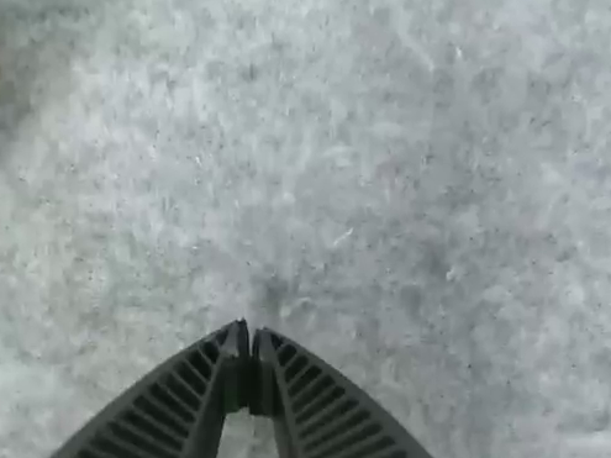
The surface at (364, 415) appears at a camera distance of 100 mm.
The camera is separated from the surface at (103, 441) by 88 mm.
The estimated depth of the surface at (104, 441) from the camera is 88 mm.
